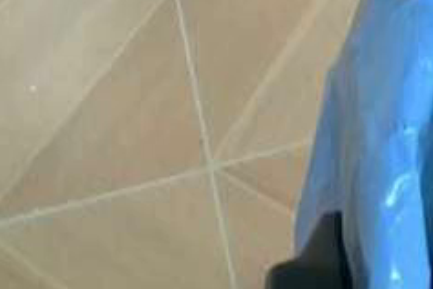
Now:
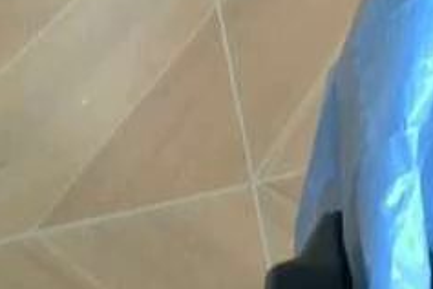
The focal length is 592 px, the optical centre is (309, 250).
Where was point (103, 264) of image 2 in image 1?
[54, 257]
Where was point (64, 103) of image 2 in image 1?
[13, 90]
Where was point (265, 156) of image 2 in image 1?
[224, 139]
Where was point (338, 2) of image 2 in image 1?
out of view
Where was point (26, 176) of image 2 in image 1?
out of view
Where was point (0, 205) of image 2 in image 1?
out of view
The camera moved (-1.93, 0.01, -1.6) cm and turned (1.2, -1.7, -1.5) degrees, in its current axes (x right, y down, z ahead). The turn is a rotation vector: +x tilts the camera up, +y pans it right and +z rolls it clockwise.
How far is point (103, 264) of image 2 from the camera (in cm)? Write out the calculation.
In image 1: (54, 257)
Lens distortion: small
With the camera's turn undone = (54, 257) rotated by (-1.2, 1.7, 1.5) degrees = (74, 263)
Parallax in x = 74 − 103 = -29 px
Pixels from centre = 74 − 309 = -235 px
Depth = (focal length × move right − pixels from centre × move ahead) ÷ parallax = (592 × (-1.93) − (-235) × (-1.6)) ÷ (-29) = (-1142.56 − 376) ÷ (-29) = -1518.56 ÷ (-29) = 52.4 cm
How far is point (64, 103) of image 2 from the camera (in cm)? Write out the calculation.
In image 1: (13, 90)
Lens distortion: small, but non-square pixels can throw off triangulation
Estimated depth ≈ 60.4 cm
